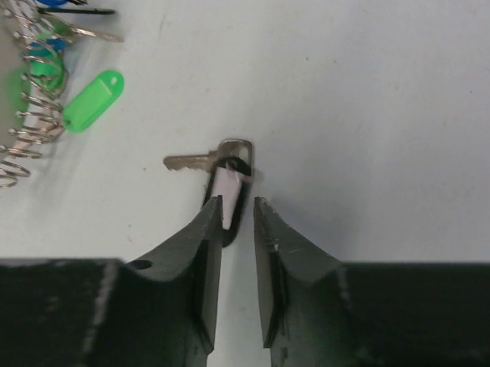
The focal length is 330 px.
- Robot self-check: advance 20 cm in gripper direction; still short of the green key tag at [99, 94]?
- No.
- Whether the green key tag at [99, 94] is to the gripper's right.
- No.
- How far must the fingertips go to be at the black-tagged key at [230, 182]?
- 0.025 m.
